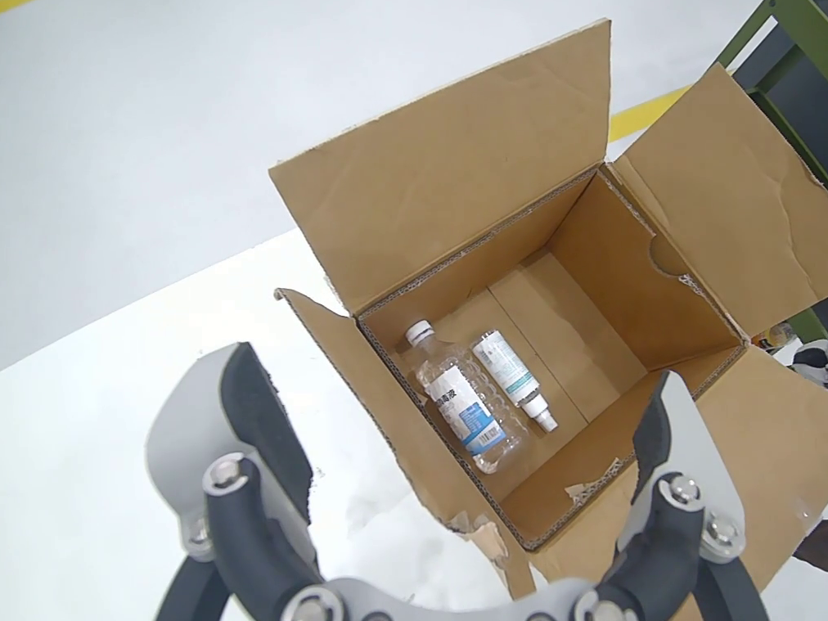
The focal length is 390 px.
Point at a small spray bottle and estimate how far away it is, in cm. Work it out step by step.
Position in the image: (514, 380)
Endpoints: (481, 336), (554, 429)
Span in pixels = sqrt((554 - 481)**2 + (429 - 336)**2) = 118 px
True span ~ 13.9 cm
Depth = focal length * true span / span in pixels = 390 * 13.9 / 118 = 45.9 cm
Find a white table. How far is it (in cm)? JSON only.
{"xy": [76, 411], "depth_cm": 39.5}
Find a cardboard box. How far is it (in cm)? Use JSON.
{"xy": [633, 280], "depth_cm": 45.0}
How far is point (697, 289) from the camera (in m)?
0.385
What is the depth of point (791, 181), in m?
0.319
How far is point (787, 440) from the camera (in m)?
0.314
